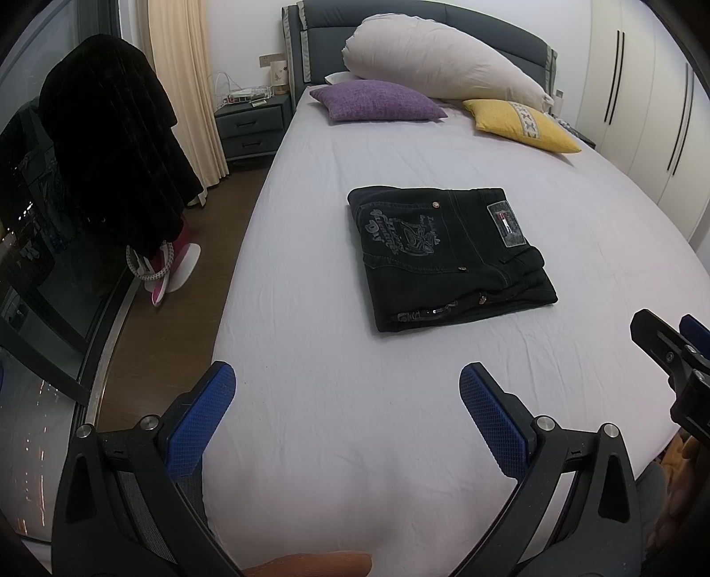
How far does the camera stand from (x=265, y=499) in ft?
0.450

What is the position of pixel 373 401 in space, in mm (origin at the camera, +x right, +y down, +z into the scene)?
(17, 82, 187)

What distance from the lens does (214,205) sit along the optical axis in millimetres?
1368

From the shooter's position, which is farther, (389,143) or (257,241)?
(389,143)

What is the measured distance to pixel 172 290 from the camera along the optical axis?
0.961 m

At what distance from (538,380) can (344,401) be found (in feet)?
0.536

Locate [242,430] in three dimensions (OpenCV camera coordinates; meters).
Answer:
(-0.079, 0.104, 0.170)

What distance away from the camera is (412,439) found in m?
0.167

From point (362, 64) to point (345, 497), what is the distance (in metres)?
1.371

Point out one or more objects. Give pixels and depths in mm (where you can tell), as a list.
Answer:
- nightstand (253, 129): 1277 mm
- folded pants (448, 255)

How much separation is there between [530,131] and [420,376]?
0.899 meters

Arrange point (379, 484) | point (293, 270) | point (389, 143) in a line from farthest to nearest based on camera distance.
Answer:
point (389, 143)
point (293, 270)
point (379, 484)

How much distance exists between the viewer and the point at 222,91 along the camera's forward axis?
4.417 feet

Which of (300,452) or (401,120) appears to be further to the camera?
(401,120)

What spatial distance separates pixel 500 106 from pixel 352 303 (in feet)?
3.140

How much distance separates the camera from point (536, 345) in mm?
204

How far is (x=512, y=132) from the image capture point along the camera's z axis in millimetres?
647

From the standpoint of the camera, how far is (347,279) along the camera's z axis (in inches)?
10.41
